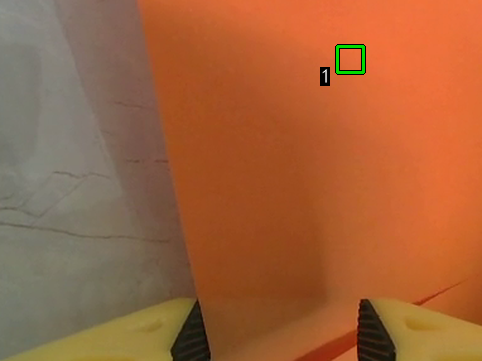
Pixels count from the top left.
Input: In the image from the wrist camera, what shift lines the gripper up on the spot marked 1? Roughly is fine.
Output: right 1 centimeter and up 4 centimeters
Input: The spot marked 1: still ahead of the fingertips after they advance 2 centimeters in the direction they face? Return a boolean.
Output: true
